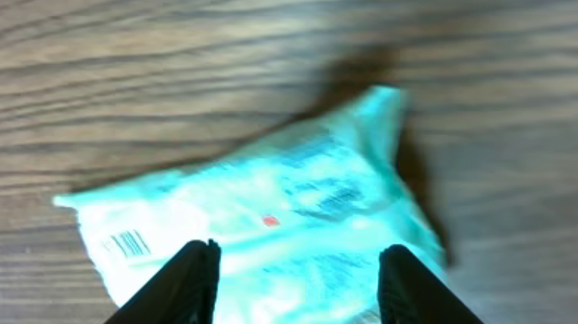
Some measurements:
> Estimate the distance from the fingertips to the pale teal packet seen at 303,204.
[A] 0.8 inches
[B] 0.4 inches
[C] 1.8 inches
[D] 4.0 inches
[C] 1.8 inches
